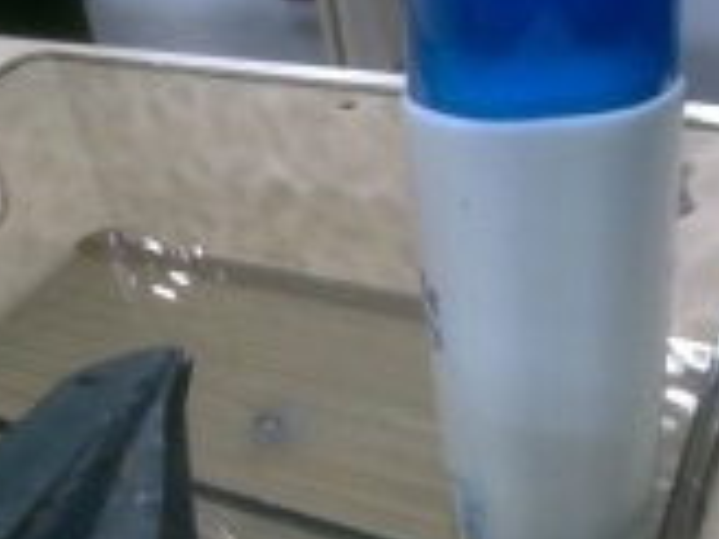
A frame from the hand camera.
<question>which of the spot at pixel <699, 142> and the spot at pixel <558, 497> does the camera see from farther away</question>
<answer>the spot at pixel <699, 142></answer>
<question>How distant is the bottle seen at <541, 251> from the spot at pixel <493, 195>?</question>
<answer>~0.9 centimetres</answer>
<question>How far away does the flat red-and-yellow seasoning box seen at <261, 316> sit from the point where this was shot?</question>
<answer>not found</answer>
